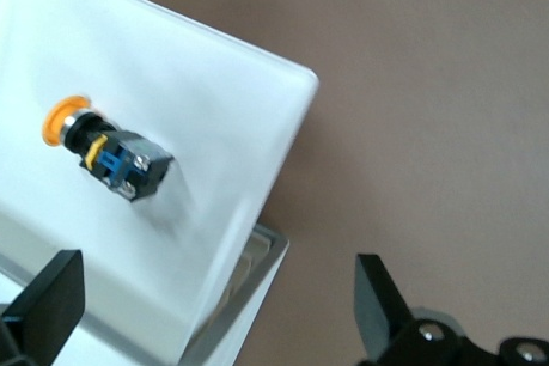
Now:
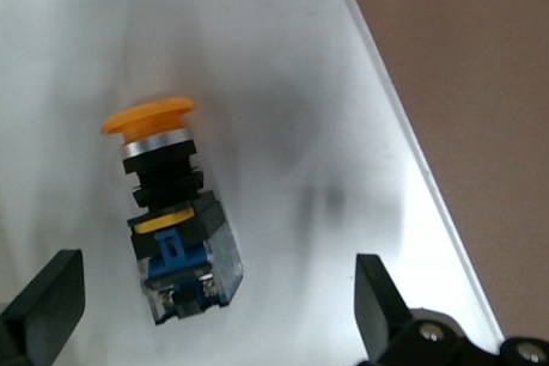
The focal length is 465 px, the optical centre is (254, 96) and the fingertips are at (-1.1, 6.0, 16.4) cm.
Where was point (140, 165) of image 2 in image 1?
[69, 139]
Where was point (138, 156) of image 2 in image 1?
[66, 136]
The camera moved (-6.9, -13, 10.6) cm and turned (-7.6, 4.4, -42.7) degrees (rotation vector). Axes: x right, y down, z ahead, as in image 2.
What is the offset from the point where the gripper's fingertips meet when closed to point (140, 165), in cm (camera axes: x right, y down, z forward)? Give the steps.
Same point in image 1: (69, 139)
Lens distortion: small
Corrected for the turn = (69, 139) rotated by (7.6, -4.4, 42.7) degrees = (70, -74)
Parallax in y = -74 − 165 = -239 px
Pixels from centre = -74 − 96 = -170 px
Depth = (focal length × move down − pixels from centre × move ahead) ÷ parallax = (465 × (-13) − (-170) × 10.6) ÷ (-239) = (-6045 − (-1802)) ÷ (-239) = -4243 ÷ (-239) = 17.8 cm
Right of the camera = (x − centre x) × depth ÷ focal length = (140 − 254) × 17.8 ÷ 465 = -4.4 cm
Down from the camera = (y − centre y) × depth ÷ focal length = (165 − 96) × 17.8 ÷ 465 = 2.6 cm
Offset = (right, down, depth) − fingertips = (-4.4, 2.6, 17.8) − (-1.1, 6.0, 16.4) = (-3.3, -3.4, 1.4) cm
Would the fingertips close on that exact spot? no
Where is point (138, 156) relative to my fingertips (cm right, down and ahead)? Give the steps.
Same point in image 1: (66, 136)
Lens distortion: small
Corrected for the turn = (66, 136) rotated by (7.6, -4.4, 42.7) degrees = (69, -78)
Parallax in y = -78 − 156 = -234 px
Pixels from centre = -78 − 96 = -174 px
Depth = (focal length × move down − pixels from centre × move ahead) ÷ parallax = (465 × (-13) − (-174) × 10.6) ÷ (-234) = (-6045 − (-1844.4)) ÷ (-234) = -4200.6 ÷ (-234) = 18.0 cm
Right of the camera = (x − centre x) × depth ÷ focal length = (138 − 254) × 18.0 ÷ 465 = -4.5 cm
Down from the camera = (y − centre y) × depth ÷ focal length = (156 − 96) × 18.0 ÷ 465 = 2.3 cm
Offset = (right, down, depth) − fingertips = (-4.5, 2.3, 18.0) − (-1.1, 6.0, 16.4) = (-3.4, -3.7, 1.6) cm
Would the fingertips close on that exact spot? no
